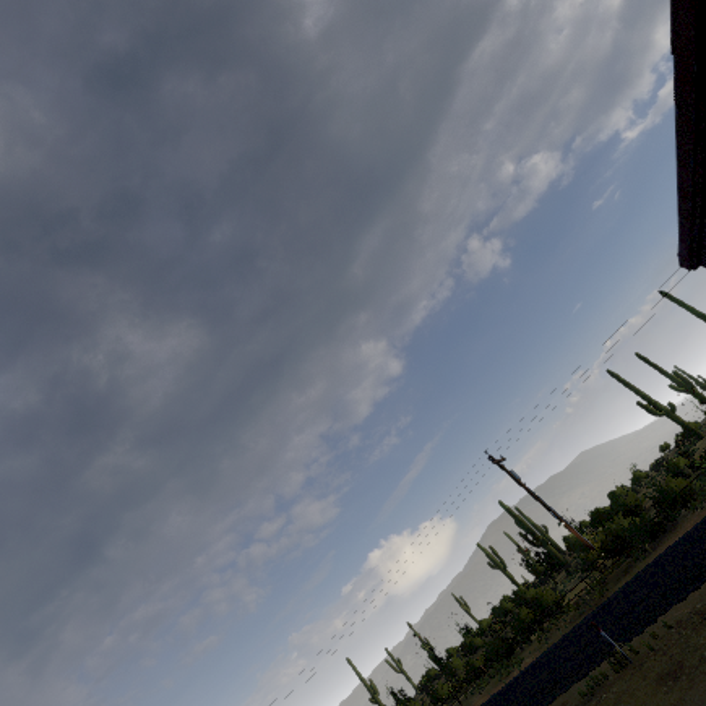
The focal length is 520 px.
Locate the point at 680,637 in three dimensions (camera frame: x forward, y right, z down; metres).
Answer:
(12.41, 7.29, 6.53)

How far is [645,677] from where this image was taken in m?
12.0

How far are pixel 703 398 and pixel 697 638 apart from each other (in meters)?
59.8

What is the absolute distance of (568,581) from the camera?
3897 centimetres

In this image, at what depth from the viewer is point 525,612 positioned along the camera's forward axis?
29669 millimetres

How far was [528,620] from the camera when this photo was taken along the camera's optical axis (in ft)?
95.8

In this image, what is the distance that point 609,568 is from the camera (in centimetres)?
2678

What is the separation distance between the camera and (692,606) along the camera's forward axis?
13.6 meters

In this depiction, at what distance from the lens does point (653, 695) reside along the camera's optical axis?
36.1ft

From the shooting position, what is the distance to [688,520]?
23757mm

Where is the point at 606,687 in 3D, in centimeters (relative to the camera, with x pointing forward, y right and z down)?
(1327, 616, 841)

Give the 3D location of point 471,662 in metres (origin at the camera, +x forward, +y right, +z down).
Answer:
(31.12, 6.86, 18.82)

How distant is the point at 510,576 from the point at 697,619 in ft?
183

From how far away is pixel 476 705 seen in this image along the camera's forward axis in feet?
86.7
